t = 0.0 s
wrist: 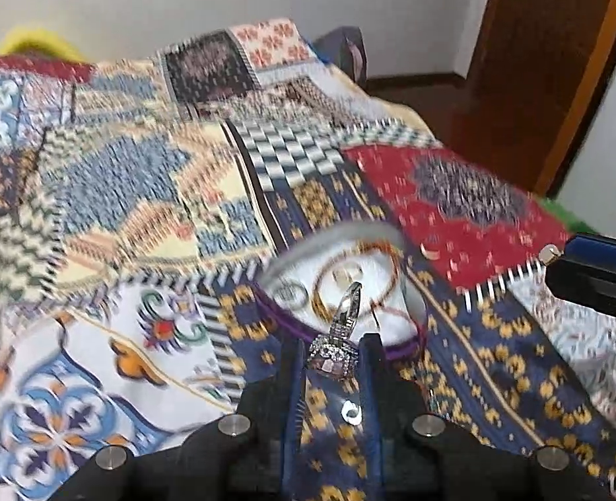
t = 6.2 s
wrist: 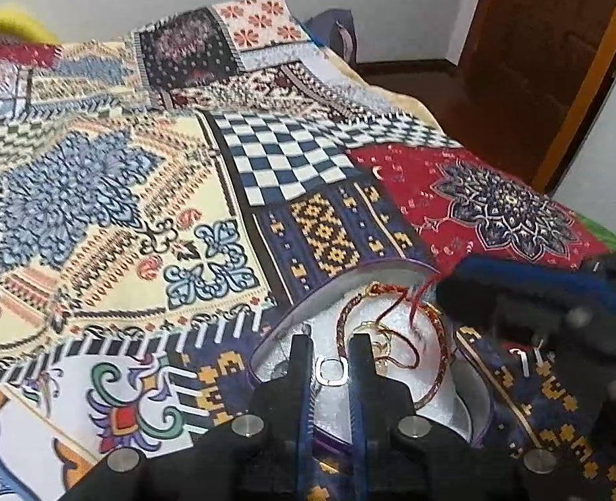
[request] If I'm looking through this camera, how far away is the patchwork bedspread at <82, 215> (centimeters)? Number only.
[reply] 22.1
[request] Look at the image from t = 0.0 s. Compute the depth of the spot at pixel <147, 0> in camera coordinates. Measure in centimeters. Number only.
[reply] 107.3
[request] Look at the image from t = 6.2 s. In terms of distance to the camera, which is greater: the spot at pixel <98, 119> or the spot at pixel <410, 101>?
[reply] spot at pixel <410, 101>
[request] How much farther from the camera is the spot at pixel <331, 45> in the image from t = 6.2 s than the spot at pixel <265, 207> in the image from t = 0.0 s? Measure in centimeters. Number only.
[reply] 93.3
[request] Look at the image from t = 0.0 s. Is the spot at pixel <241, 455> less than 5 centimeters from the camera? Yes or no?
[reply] no
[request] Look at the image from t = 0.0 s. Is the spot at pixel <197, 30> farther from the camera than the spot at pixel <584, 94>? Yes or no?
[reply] yes
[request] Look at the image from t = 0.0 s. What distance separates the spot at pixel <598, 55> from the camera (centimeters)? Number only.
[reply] 80.3
